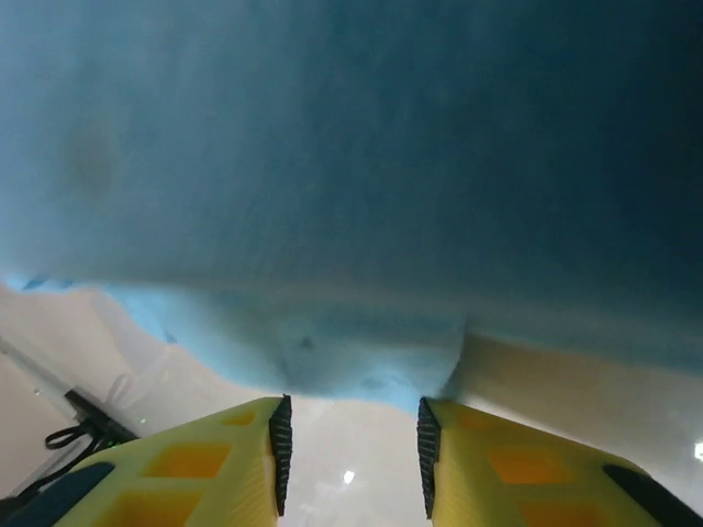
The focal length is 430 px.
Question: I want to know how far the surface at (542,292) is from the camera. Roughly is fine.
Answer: 3 inches

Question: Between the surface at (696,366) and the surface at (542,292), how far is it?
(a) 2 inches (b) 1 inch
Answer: b

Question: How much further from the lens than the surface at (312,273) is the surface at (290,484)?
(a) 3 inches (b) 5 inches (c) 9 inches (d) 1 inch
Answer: b

